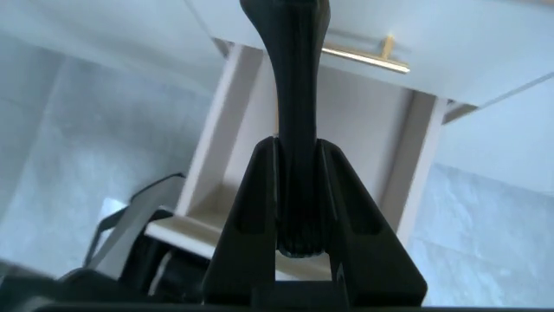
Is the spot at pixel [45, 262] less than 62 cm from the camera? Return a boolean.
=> false
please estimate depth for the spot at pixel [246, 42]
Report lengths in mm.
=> 442 mm
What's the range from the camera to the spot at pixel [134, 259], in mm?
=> 764 mm
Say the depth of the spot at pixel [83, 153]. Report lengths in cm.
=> 112 cm
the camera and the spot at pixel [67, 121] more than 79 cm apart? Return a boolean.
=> true
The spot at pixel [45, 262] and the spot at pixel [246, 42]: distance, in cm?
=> 127 cm
